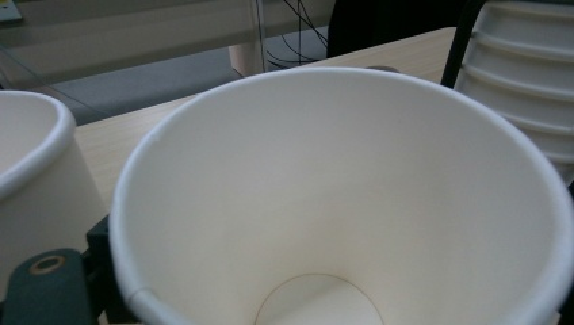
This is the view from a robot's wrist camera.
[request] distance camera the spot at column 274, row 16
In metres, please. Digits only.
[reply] 1.53
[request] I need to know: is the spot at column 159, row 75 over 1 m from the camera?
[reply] Yes
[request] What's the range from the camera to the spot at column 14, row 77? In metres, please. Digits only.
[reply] 1.20
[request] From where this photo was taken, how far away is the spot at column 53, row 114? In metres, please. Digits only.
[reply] 0.10
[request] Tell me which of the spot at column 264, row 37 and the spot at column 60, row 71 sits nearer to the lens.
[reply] spot at column 60, row 71
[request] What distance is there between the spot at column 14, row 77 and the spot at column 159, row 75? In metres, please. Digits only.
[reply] 0.82
